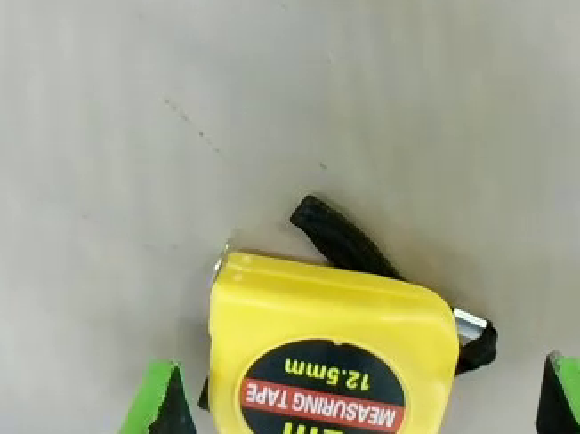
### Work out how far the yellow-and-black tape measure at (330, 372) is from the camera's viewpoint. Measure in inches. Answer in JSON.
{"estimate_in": 5.8}

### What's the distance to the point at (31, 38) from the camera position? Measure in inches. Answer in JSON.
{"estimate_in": 5.7}

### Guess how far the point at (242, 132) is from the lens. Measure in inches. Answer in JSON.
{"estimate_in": 5.9}

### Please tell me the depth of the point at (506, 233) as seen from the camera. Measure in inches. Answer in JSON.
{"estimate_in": 6.1}

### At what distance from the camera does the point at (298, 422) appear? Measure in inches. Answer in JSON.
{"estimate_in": 6.0}

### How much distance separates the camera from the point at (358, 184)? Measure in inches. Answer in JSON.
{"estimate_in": 6.0}

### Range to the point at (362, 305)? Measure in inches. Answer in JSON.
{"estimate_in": 5.6}

